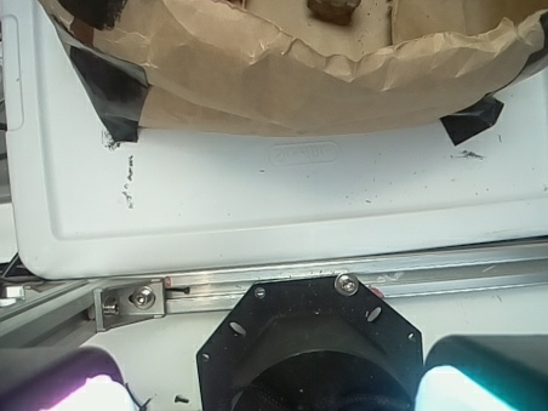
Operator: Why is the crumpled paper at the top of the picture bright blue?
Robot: The paper is brown, not blue.
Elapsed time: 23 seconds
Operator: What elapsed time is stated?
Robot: 23 seconds.
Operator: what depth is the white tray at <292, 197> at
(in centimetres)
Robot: Approx. 28.9 cm
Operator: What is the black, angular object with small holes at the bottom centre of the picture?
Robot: It appears to be a black mounting plate.
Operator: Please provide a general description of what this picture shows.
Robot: The picture shows a white plastic surface with crumpled brown paper held on by black tape, beside a metal rail and a black mounting plate, with two brightly lit gripper parts at the lower corners.
